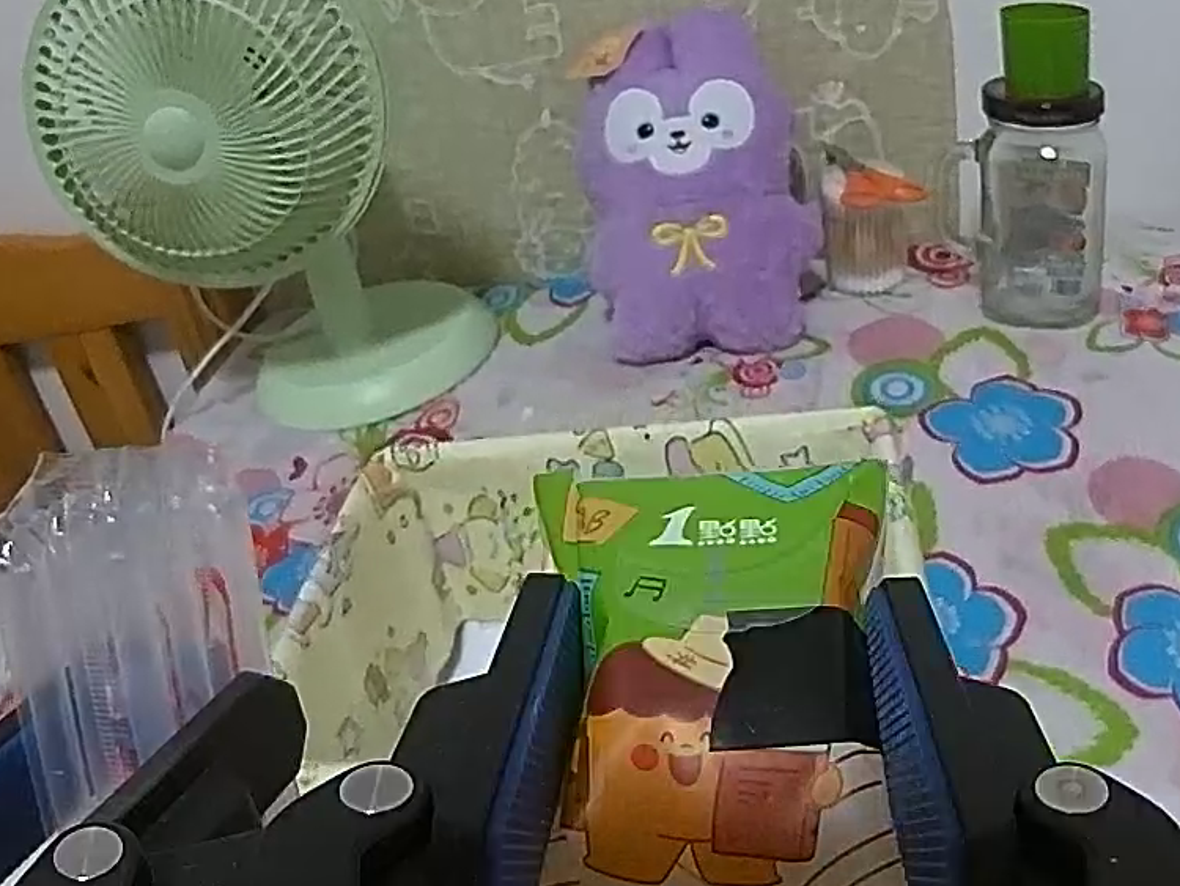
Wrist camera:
The green fan seen at (x=199, y=74) and the purple bunny toy seen at (x=697, y=252) sit about 29.2 centimetres from each other.
Looking at the purple bunny toy seen at (x=697, y=252) and the green fan seen at (x=199, y=74), the one further back is the purple bunny toy.
The width across the purple bunny toy seen at (x=697, y=252) works out to 12.1 centimetres.
